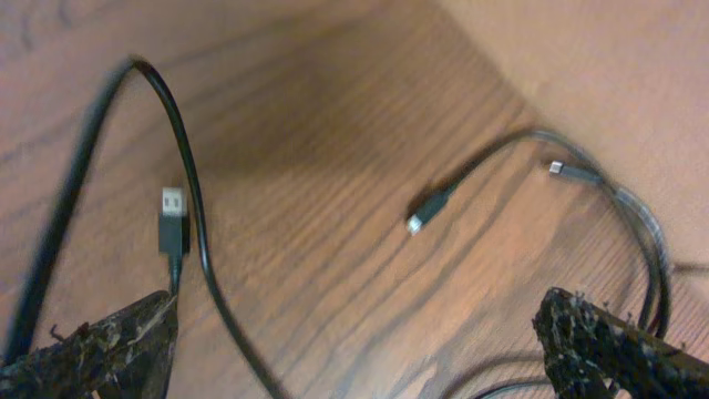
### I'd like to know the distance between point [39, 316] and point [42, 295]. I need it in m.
0.010 m

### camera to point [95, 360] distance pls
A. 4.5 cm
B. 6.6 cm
B

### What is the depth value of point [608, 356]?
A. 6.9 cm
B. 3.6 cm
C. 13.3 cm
A

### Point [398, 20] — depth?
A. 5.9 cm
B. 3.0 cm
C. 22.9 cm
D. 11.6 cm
C

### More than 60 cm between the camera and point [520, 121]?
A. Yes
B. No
B

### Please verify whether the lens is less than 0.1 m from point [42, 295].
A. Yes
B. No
B

